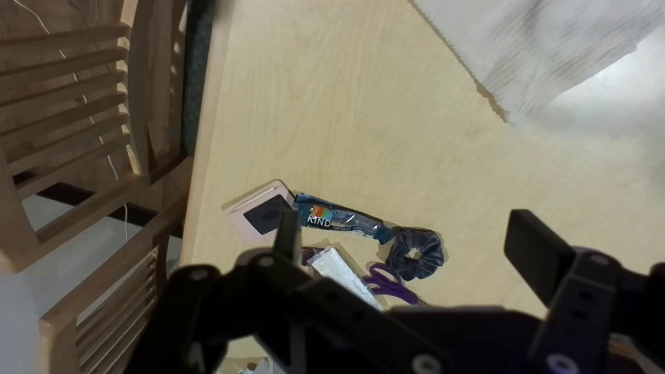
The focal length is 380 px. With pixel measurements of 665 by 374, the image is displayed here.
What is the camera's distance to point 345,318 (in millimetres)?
84

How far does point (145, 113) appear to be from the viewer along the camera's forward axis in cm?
74.8

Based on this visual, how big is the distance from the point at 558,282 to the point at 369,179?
0.45m

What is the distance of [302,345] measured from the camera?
98 mm

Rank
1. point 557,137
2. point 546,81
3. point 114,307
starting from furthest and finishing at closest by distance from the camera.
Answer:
point 114,307
point 557,137
point 546,81

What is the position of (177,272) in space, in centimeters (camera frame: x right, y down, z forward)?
(-4.4, 2.4, 10.6)

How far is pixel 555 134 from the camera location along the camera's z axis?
50.6 centimetres

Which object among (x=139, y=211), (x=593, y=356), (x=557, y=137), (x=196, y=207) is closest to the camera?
(x=593, y=356)

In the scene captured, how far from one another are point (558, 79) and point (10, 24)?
1501 millimetres

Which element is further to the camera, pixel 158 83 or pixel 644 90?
pixel 158 83

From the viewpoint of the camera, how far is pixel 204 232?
65.2 centimetres

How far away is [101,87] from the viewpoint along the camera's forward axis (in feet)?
1.93

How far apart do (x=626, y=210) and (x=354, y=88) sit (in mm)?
434

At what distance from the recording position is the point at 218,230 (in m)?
0.65

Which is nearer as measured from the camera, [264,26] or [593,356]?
[593,356]

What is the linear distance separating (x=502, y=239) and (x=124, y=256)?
0.75 meters

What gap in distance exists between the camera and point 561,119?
495mm

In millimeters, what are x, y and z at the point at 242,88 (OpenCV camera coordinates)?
(-125, -135, 516)

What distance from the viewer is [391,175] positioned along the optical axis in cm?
56.3

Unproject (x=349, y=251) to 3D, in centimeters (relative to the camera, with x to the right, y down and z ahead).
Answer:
(2.5, 10.8, 64.7)

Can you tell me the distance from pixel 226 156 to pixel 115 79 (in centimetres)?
22.7

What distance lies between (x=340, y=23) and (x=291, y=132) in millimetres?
161

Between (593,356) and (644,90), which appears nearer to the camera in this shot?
(593,356)
